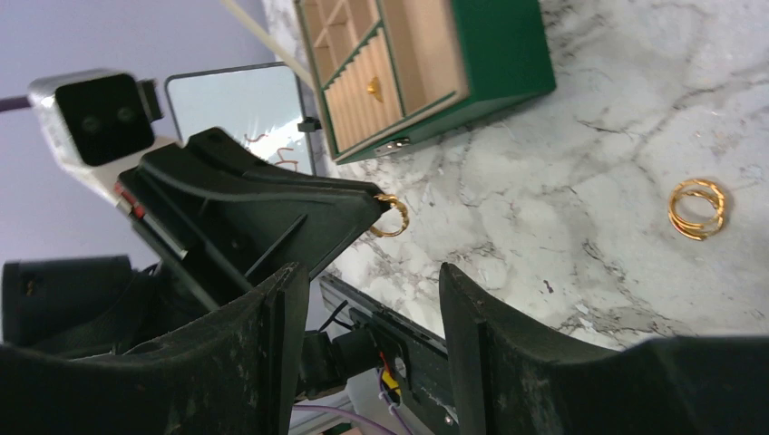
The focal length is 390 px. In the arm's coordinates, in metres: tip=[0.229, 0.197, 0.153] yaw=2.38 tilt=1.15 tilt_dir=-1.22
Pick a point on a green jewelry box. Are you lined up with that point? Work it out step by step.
Green jewelry box: at (423, 63)
Going straight down, the gripper lands at: (616, 201)
Error right in the image ≈ -0.121 m
Error up in the image ≈ 0.062 m
Image right, in the arm's axes = (cos(yaw), sin(yaw)) = (cos(2.38), sin(2.38)) = (-0.724, 0.690)
Image up, in the arm's axes = (-sin(yaw), cos(yaw)) = (-0.690, -0.724)
Move = error right × image right + error up × image up = -0.121 × (-0.724, 0.690) + 0.062 × (-0.690, -0.724) = (0.045, -0.128) m
Target = tip + move = (0.229, 0.197) + (0.045, -0.128) = (0.274, 0.069) m
Distance to move = √(0.045² + (-0.128)²) = 0.136 m
Lined up (within 0.02 m)? 0.136 ≥ 0.02, so no
